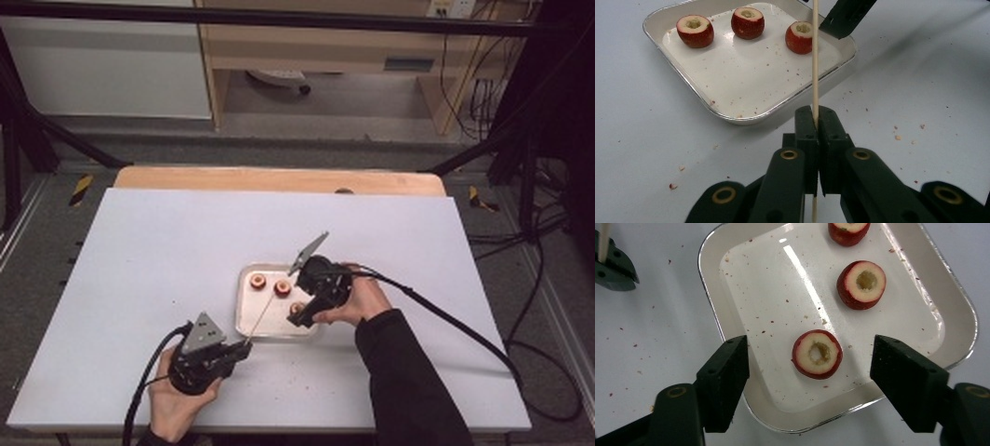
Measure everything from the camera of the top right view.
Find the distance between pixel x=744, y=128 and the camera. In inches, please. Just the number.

5.7

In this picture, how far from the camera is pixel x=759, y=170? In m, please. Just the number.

0.130

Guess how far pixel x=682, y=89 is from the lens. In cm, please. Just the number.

15.8

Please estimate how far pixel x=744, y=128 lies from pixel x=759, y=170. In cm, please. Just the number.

3.4

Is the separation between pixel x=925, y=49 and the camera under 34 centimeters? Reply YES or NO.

YES

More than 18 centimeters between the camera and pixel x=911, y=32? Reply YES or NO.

YES

